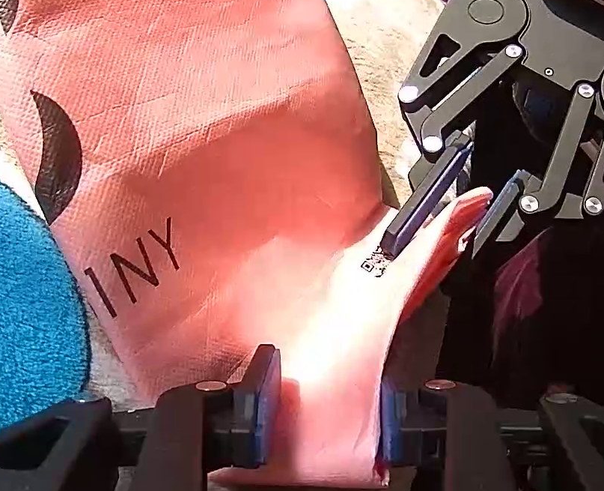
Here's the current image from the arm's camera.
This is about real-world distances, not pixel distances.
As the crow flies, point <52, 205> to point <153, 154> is 31mm.
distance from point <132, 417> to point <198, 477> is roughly 33mm
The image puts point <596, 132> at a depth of 229mm.
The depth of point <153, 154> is 141mm.
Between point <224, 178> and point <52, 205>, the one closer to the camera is point <52, 205>.
